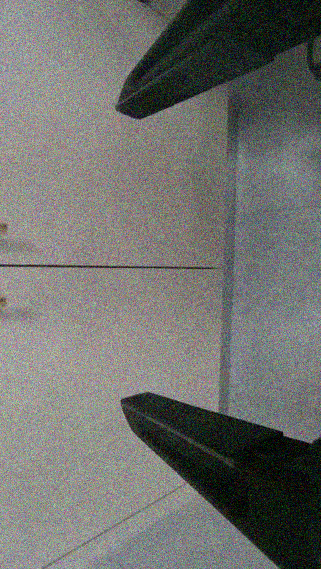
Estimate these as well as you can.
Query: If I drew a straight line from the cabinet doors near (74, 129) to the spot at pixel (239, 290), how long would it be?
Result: About 45.9 cm, straight-line.
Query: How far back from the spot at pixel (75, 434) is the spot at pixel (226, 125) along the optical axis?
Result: Close to 20.5 cm.
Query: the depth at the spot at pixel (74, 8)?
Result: Around 44.9 cm.
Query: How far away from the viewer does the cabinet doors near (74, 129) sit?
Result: Close to 45.1 cm.
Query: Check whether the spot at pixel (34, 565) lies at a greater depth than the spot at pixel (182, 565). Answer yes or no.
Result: no
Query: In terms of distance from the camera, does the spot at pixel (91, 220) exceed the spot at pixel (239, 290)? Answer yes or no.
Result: no
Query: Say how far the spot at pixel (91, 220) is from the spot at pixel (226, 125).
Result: roughly 35.0 cm
